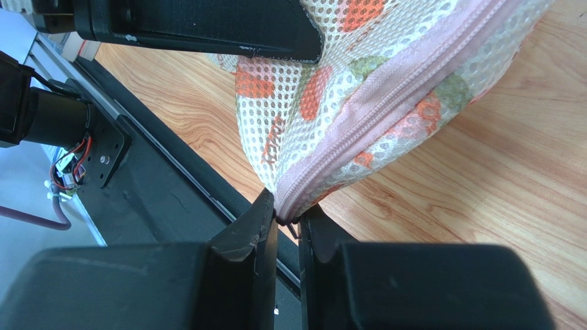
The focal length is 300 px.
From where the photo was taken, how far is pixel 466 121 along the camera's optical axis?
0.567 feet

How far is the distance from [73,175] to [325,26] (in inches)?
14.40

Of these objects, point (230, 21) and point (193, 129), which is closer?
point (230, 21)

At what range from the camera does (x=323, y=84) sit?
114 mm

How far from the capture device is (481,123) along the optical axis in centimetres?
16.9

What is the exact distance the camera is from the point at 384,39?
98 millimetres

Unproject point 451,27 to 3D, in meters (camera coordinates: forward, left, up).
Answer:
(0.080, -0.044, 0.037)

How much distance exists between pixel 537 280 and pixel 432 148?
3.30 inches

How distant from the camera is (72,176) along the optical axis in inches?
15.08

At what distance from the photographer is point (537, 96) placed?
158mm

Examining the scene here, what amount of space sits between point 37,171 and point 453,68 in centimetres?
54.4

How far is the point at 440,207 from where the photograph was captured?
0.567 ft

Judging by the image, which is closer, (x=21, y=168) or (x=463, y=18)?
(x=463, y=18)

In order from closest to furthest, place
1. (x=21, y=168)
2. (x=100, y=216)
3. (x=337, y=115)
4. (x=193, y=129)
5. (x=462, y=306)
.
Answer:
1. (x=462, y=306)
2. (x=337, y=115)
3. (x=193, y=129)
4. (x=100, y=216)
5. (x=21, y=168)

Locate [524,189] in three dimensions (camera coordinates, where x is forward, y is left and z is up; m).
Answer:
(0.154, -0.124, -0.014)

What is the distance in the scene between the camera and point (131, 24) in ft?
0.330

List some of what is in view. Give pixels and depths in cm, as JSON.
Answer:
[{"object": "pink zip edging", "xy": [386, 82], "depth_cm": 8.9}]
